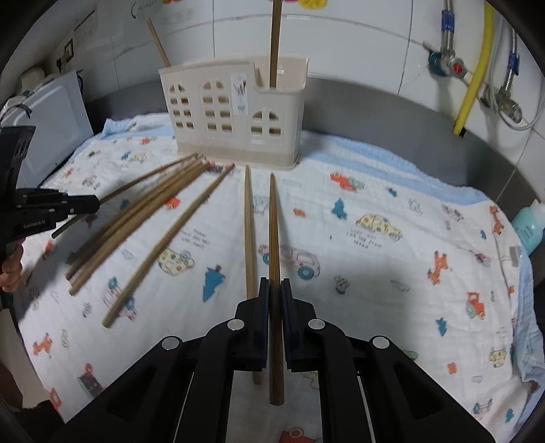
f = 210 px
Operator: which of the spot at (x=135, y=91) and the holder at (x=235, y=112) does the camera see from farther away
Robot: The spot at (x=135, y=91) is the more distant one.
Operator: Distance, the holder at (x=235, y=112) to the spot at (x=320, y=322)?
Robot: Somewhere around 235 mm.
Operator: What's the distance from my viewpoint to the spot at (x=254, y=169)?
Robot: 265 mm.
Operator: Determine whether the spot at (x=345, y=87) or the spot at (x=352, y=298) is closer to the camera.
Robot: The spot at (x=352, y=298) is the nearer one.
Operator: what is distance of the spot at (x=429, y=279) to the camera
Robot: Somewhere near 164 mm.
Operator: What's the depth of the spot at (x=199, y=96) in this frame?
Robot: The spot at (x=199, y=96) sits about 209 mm away.
